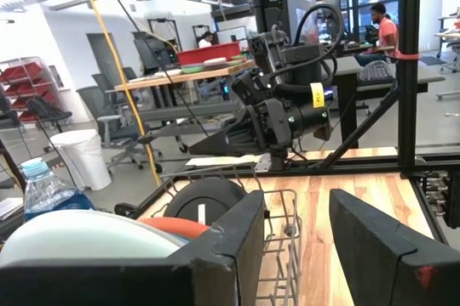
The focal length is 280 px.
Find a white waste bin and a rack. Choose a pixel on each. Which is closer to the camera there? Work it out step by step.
White waste bin: at (77, 144), depth ≈ 240.4 cm
Rack: at (25, 81), depth ≈ 410.0 cm
Comparison: 240.4 < 410.0
Closer: white waste bin
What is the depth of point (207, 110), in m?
2.515
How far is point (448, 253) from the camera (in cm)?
6.1
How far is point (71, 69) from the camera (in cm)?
431.1
